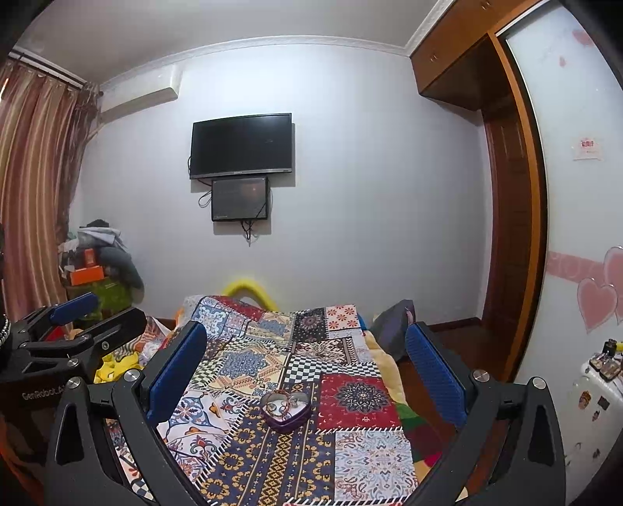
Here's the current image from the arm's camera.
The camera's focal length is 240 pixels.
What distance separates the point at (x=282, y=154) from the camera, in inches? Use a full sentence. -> The point at (x=282, y=154) sits 59.1 in from the camera.
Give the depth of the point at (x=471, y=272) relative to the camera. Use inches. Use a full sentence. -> In camera coordinates, the point at (x=471, y=272) has a depth of 69.2 in.
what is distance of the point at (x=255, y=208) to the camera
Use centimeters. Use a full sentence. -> The distance between the lens and the point at (x=255, y=208) is 154.6 cm.
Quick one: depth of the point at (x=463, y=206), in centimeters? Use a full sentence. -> The point at (x=463, y=206) lies at roughly 166.2 cm from the camera.
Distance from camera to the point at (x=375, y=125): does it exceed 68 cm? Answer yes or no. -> yes
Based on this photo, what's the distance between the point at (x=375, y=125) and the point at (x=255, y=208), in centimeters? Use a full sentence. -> The point at (x=375, y=125) and the point at (x=255, y=208) sit about 107.6 cm from each other.
